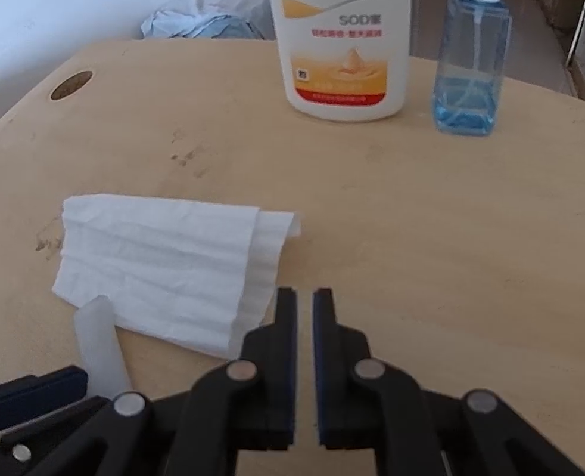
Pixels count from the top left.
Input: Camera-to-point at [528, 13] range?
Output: Approximately 194.1 cm.
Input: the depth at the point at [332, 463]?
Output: That's 11.8 cm.
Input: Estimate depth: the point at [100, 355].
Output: 14.9 cm.
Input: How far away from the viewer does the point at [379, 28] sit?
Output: I'd say 16.8 cm.
